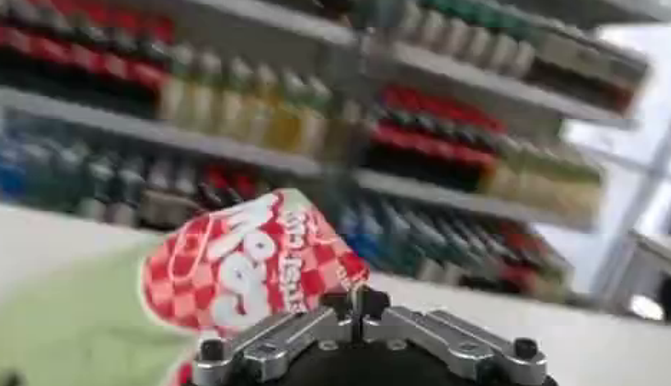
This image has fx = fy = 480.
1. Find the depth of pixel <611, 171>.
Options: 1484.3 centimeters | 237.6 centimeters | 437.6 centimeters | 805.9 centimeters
237.6 centimeters
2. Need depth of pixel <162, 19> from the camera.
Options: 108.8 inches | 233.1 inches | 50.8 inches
50.8 inches
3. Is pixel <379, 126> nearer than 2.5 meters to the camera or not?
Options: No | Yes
Yes
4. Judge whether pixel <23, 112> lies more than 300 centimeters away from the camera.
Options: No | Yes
No
